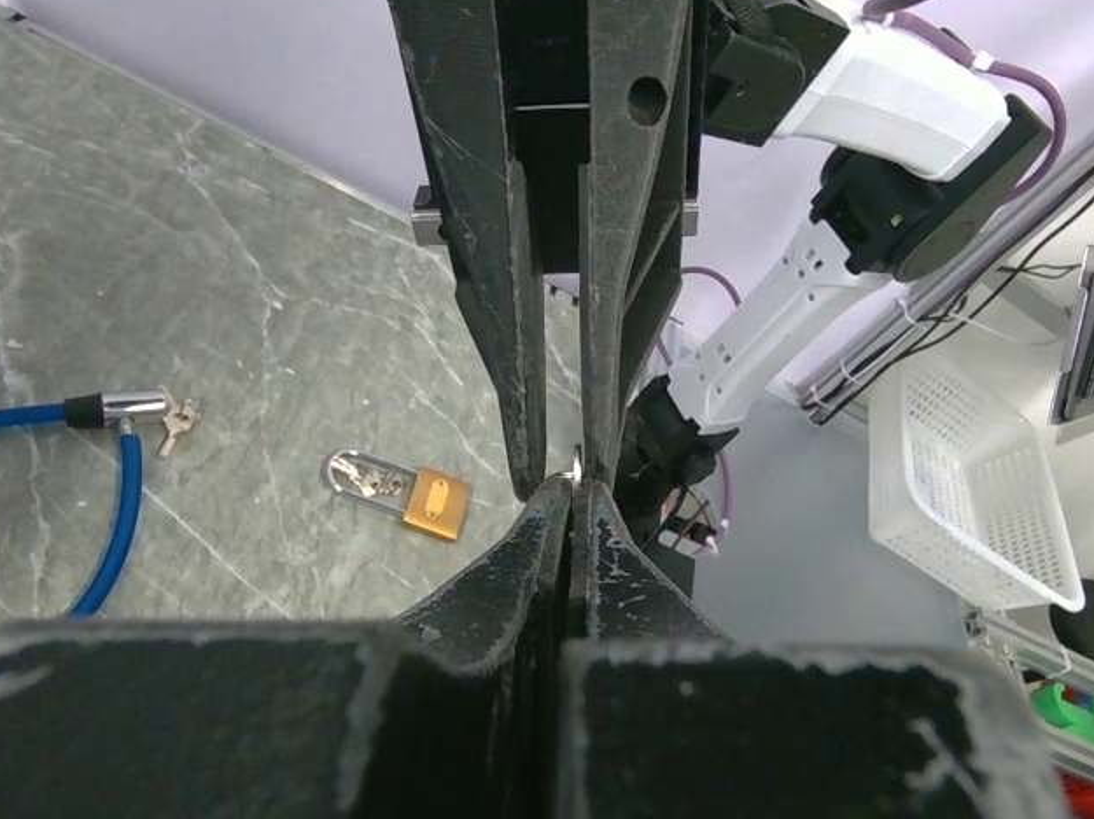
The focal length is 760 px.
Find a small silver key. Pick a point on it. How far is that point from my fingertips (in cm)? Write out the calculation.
Where the fingertips would meet: at (578, 492), depth ≈ 14.9 cm
Small silver key: at (181, 420), depth ≈ 56.6 cm
Forward = object depth - fingertip depth = 56.6 - 14.9 = 41.7 cm
Right of the fingertips ≈ -31.7 cm
Down from the fingertips ≈ -0.5 cm
Distance = √(forward² + right² + down²) = √(41.7² + (-31.7)² + (-0.5)²) = 52.4 cm
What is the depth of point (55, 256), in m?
0.601
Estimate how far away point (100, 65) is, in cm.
75.3
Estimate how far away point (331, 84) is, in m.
0.797
